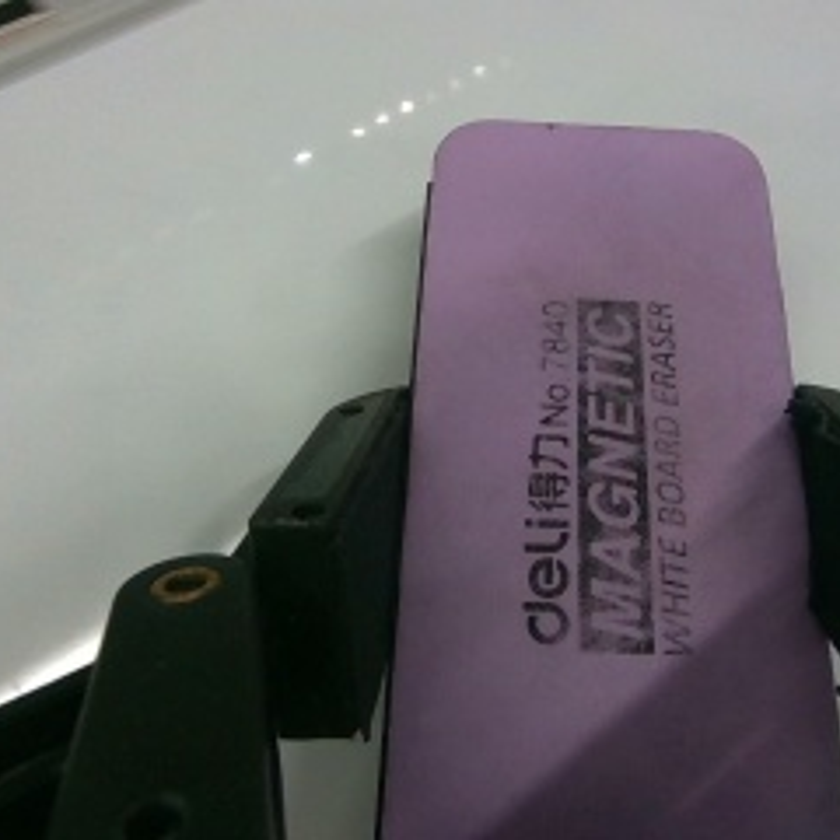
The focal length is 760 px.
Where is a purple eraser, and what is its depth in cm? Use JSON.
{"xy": [614, 708], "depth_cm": 7.6}
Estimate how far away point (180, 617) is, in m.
0.061
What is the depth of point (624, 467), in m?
0.085
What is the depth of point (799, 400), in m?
0.089
